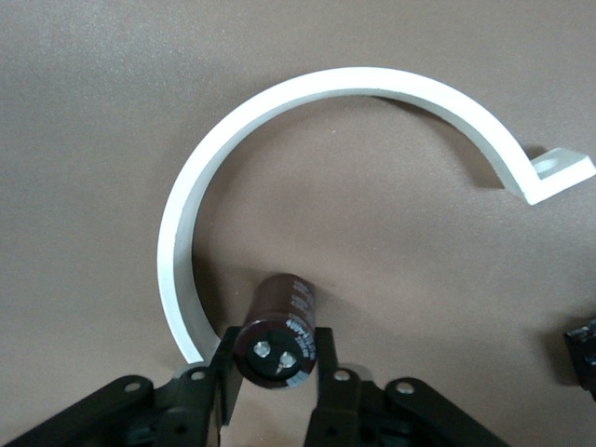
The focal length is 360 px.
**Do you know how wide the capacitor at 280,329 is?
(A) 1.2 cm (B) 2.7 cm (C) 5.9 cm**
(B) 2.7 cm

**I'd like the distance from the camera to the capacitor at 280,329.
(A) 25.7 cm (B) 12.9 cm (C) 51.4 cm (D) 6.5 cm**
(B) 12.9 cm

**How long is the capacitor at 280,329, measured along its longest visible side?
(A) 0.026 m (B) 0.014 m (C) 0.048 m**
(C) 0.048 m

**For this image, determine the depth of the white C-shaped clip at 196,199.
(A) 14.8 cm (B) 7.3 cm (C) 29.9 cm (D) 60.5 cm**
(A) 14.8 cm

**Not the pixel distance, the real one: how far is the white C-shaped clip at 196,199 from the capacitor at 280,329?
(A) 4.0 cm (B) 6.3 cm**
(B) 6.3 cm

